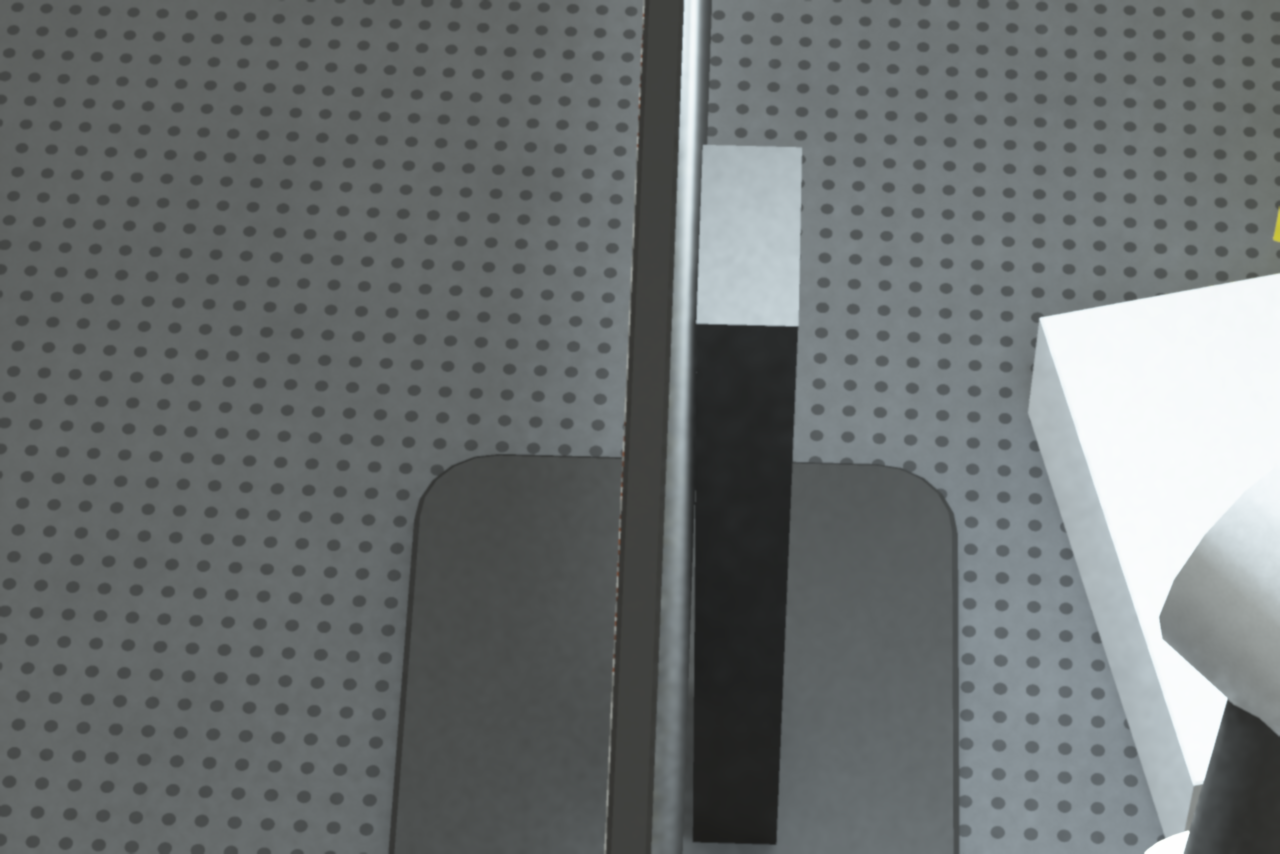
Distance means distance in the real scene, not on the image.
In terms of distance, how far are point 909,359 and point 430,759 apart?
214 mm

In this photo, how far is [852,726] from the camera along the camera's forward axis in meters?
1.310

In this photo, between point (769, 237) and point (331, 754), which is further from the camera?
point (331, 754)

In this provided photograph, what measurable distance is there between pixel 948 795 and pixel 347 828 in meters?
0.181

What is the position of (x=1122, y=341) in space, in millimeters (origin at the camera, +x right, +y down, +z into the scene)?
(149, -26, 1333)

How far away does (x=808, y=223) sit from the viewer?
4.680 ft

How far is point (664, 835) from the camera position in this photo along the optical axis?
2.911 feet

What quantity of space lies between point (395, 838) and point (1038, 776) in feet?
0.641

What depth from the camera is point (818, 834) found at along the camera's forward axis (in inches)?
50.78

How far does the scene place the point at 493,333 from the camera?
140.3cm

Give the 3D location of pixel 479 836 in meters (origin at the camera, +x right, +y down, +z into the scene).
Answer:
(-0.048, 0.122, 1.290)

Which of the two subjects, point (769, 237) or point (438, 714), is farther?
point (438, 714)

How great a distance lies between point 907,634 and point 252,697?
7.95 inches

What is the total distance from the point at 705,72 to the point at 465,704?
0.217 m

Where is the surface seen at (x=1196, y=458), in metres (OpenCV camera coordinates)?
(0.168, 0.010, 1.310)

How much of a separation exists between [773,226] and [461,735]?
284mm

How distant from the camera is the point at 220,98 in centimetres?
145.7

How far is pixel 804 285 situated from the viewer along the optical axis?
1413mm

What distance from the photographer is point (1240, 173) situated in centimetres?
143.7

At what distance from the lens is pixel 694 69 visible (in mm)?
1018

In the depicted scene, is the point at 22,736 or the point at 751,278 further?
the point at 22,736
